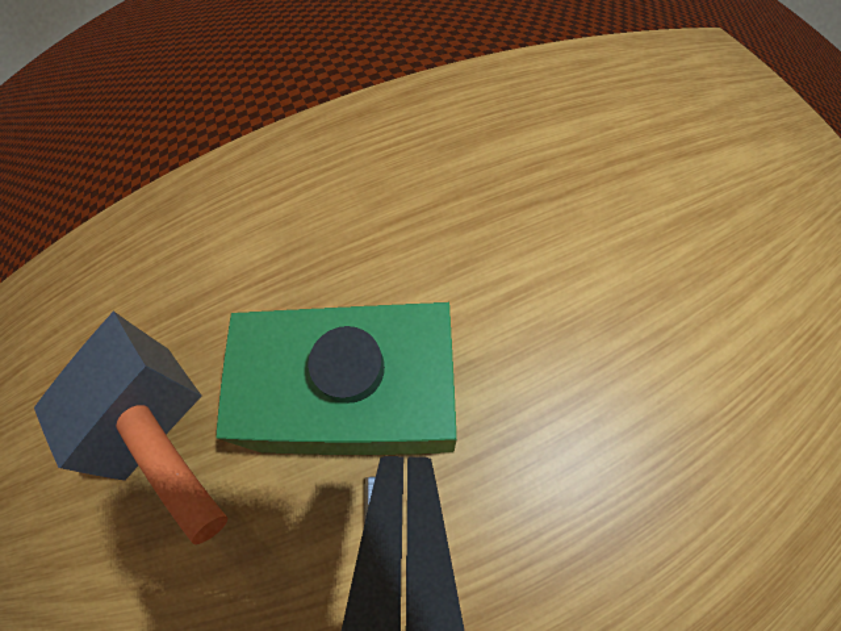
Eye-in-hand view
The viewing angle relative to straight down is 24 degrees.
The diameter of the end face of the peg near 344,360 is 1.1 inches.
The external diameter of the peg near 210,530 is 0.8 inches.
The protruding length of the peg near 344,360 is 0.4 inches.
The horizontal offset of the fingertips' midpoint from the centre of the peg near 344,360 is 1.8 inches.
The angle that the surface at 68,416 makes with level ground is 0 degrees.
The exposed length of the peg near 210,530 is 2.7 inches.
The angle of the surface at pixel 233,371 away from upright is 90 degrees.
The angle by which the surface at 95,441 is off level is 90 degrees.
